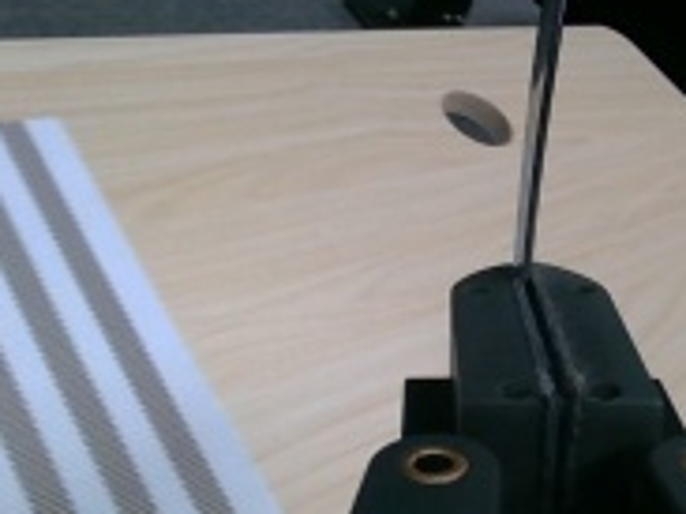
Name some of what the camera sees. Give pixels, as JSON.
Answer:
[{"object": "metal spoon", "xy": [541, 110]}]

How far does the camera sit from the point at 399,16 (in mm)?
1856

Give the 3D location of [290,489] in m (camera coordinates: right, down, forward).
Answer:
(-0.018, 0.084, 0.296)

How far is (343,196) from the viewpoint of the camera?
0.410 m

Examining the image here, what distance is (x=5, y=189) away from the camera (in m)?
0.341

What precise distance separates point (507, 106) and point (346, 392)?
270 millimetres

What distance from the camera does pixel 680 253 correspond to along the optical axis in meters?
0.490

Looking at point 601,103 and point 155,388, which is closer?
point 155,388

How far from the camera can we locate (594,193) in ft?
1.633

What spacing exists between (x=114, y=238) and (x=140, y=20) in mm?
1300

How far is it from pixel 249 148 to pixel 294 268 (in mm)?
75

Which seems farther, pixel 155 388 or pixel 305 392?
pixel 305 392

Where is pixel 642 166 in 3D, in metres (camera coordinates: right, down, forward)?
(0.208, -0.063, 0.544)

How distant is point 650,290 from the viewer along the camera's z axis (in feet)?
1.491

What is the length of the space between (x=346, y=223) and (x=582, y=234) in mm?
154

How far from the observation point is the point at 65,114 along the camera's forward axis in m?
0.379

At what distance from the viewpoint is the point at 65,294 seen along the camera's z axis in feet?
1.043

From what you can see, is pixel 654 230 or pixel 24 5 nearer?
pixel 654 230
